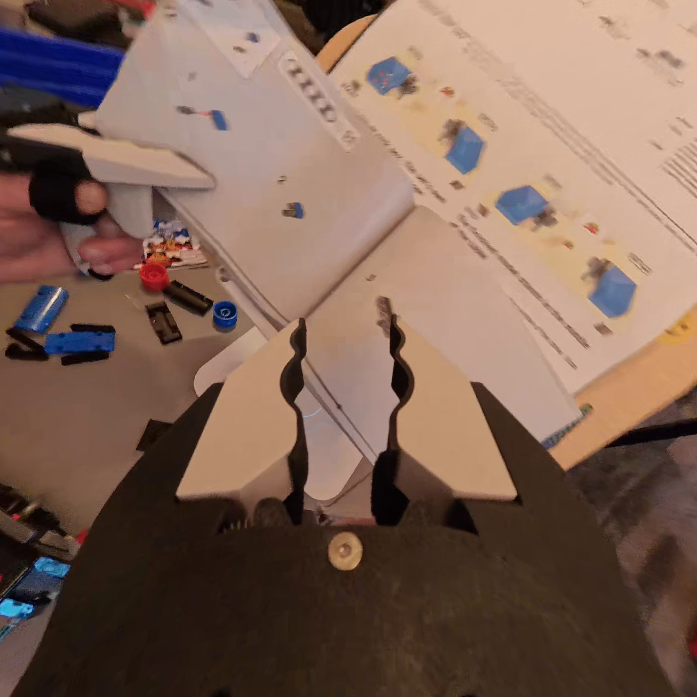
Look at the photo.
- How far from the tan board at [622, 415] is pixel [684, 367]?
A) 9 centimeters
B) 4 centimeters
- B
- What's the depth to pixel [684, 367]?
A) 18 centimeters
B) 27 centimeters
- A
- Give me the range from the camera to the tan board at [622, 415].
A) 27 centimeters
B) 19 centimeters
C) 14 centimeters
- B
